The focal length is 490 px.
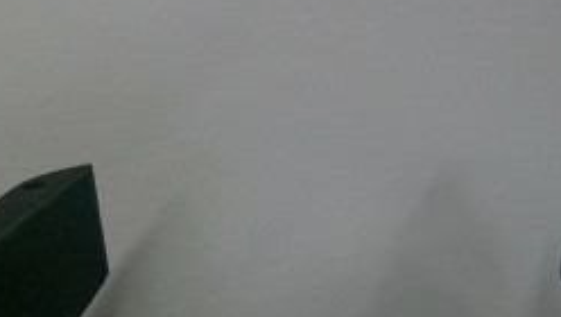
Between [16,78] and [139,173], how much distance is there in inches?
1.78

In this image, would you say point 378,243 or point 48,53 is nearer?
point 378,243

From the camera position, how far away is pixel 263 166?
5.05 inches

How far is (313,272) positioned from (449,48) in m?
0.086

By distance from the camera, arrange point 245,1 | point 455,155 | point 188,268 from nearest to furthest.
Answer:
point 188,268, point 455,155, point 245,1

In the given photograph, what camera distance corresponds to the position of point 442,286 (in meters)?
0.114

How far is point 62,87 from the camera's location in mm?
136

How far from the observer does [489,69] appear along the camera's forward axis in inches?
5.94

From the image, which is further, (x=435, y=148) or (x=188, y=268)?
(x=435, y=148)

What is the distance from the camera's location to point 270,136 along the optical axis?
133mm

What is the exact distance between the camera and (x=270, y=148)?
131mm

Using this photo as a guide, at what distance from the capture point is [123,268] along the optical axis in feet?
0.365

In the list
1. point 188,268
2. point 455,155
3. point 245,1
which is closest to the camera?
point 188,268

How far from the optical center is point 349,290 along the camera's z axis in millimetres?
112

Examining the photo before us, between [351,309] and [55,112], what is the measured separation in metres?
0.091

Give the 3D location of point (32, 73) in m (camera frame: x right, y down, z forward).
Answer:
(-0.067, -0.023, 0.138)

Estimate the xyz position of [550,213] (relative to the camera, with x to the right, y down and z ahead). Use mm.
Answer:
(72, 15, 127)

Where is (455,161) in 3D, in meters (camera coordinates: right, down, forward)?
(0.048, 0.001, 0.133)

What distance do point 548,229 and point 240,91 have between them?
9.1 cm

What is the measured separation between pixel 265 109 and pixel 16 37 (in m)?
0.073

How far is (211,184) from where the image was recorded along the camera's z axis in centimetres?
12.4

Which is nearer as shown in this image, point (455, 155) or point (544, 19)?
point (455, 155)

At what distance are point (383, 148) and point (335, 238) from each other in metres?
0.030
